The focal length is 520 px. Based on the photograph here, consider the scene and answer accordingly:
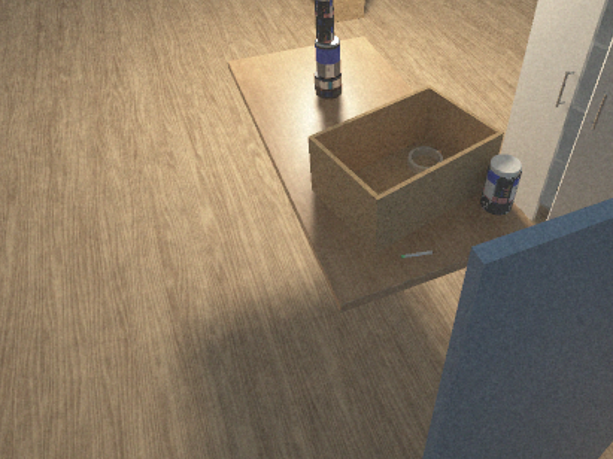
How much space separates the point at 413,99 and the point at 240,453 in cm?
112.6

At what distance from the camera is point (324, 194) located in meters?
1.263

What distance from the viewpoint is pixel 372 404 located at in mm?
1665

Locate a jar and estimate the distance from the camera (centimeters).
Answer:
[501, 184], 113.7 centimeters

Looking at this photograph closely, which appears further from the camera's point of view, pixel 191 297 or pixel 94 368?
pixel 191 297

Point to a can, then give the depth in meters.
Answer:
(324,20), 1.412 meters

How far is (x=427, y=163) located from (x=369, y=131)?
7.63 inches

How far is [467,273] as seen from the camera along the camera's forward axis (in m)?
0.446

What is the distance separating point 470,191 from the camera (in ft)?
4.075

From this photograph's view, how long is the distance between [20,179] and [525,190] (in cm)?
223.3

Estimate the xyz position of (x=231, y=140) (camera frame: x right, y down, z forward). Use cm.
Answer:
(-36.4, -44.4, 261.6)

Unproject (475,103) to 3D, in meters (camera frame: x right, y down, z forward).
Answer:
(0.924, -0.691, 2.722)

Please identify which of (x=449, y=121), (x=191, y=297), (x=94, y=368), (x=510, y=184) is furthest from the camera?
(x=191, y=297)

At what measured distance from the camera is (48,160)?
2593 millimetres

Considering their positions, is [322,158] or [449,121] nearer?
[322,158]

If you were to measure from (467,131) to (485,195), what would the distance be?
17.7 centimetres

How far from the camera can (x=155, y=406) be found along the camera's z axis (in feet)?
5.679

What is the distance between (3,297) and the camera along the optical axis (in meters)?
2.063

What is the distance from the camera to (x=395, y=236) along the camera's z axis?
116.9 centimetres
